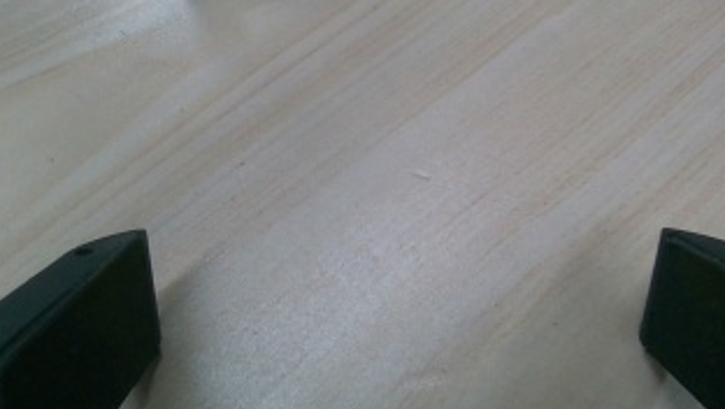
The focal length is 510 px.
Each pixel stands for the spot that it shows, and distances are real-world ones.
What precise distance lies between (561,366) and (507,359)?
0.040 feet

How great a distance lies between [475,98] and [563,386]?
0.261 ft

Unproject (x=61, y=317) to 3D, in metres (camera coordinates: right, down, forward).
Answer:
(-0.039, 0.015, 0.063)

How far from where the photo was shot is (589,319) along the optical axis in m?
0.12

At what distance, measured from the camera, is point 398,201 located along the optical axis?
0.429 feet

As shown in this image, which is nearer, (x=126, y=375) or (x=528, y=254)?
(x=126, y=375)

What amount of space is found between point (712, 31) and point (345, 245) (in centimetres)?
13.5

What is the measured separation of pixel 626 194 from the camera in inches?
5.33

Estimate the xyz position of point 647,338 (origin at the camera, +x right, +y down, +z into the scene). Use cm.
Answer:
(5.7, 2.7, 10.2)

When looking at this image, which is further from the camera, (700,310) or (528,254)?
(528,254)

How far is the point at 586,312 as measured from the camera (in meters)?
0.12

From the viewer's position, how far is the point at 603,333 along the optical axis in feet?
0.39

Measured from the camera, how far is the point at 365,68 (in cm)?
15.2

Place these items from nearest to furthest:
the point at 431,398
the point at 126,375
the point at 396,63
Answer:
the point at 126,375 → the point at 431,398 → the point at 396,63

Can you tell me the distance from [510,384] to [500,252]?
0.104 ft

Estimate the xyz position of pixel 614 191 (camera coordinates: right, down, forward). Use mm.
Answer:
(67, -3, 136)

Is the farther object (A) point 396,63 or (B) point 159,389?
(A) point 396,63

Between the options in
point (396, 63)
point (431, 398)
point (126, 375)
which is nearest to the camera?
point (126, 375)

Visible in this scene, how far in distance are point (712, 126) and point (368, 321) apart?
11.3cm

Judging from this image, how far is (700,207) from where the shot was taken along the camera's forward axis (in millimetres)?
133

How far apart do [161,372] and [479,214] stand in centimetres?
8.3

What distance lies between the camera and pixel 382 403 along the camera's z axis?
4.28 inches

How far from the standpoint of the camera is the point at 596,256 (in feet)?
0.42
